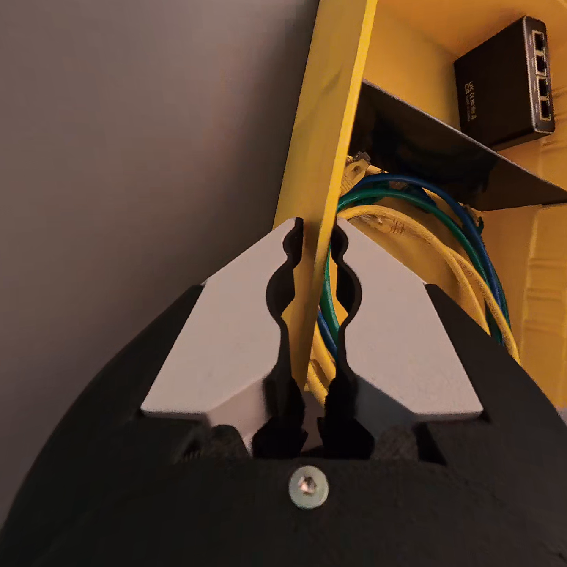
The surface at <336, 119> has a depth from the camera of 0.132 m.
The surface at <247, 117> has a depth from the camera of 0.210 m.
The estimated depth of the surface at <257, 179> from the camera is 0.215 m.
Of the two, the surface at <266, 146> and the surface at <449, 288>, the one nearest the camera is the surface at <266, 146>.
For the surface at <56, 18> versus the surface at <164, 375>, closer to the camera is the surface at <164, 375>.
